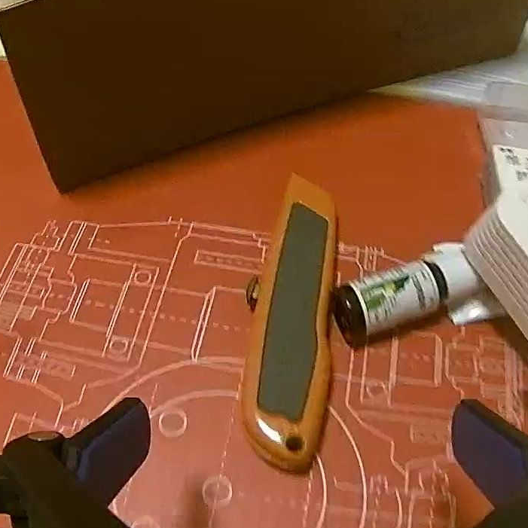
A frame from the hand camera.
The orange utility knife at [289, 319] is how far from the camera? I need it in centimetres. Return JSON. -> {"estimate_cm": 22.9}
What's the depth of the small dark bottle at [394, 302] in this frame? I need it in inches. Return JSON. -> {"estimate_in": 9.1}
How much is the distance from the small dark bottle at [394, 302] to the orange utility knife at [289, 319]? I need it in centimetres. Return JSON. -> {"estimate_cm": 4.4}
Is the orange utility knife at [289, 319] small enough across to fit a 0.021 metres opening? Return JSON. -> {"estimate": false}
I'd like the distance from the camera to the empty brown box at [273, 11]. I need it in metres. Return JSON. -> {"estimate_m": 0.258}
